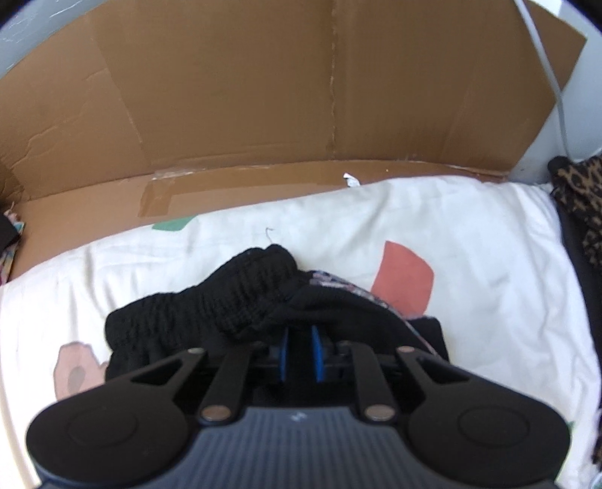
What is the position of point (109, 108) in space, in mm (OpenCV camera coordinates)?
(-197, -160, 202)

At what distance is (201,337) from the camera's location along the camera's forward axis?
13.1 cm

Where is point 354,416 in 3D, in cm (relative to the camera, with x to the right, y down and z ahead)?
(1.3, 3.6, 5.8)

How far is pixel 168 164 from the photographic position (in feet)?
0.92

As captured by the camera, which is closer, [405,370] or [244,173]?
[405,370]

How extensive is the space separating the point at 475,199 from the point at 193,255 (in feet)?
0.83

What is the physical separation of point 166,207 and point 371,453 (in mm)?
287

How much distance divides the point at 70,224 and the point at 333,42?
1.195 ft

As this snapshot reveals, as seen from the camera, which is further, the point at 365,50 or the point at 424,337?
the point at 365,50

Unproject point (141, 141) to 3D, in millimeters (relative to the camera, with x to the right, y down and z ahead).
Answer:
(-175, -135, 247)

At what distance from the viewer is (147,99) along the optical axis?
202 mm

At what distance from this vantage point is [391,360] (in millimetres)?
86

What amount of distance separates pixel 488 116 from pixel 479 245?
133mm

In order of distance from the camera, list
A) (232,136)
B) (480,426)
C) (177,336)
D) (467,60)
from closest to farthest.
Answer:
1. (480,426)
2. (177,336)
3. (467,60)
4. (232,136)

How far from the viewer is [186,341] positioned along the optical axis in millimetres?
130

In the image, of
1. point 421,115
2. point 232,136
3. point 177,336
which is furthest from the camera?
point 232,136

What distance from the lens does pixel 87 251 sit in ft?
0.74

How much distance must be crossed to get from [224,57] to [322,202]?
0.508ft

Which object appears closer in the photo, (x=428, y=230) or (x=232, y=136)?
(x=428, y=230)

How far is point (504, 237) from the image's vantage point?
0.652ft

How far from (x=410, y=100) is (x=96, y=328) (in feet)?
1.14

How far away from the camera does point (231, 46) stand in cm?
16.6

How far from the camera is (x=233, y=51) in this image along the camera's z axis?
0.17m
